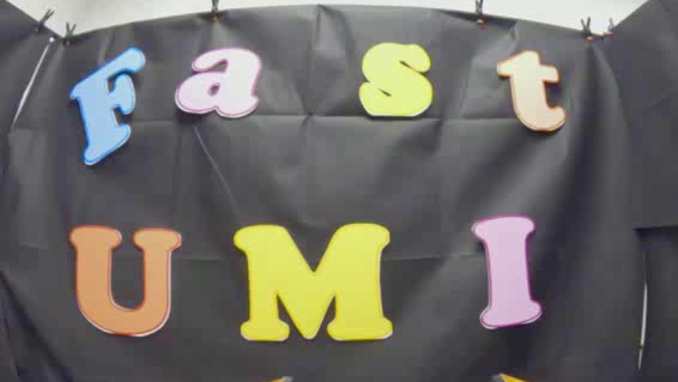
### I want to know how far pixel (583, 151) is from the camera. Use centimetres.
Looks like 84.0 centimetres.

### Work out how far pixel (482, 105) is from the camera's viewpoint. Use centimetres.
Roughly 91.6 centimetres from the viewpoint.

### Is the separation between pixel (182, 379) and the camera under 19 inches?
No.

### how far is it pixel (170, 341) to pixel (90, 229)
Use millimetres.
Approximately 382 millimetres.

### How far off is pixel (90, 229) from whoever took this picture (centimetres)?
I'd say 83.7 centimetres.

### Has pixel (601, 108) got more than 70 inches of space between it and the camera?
No.

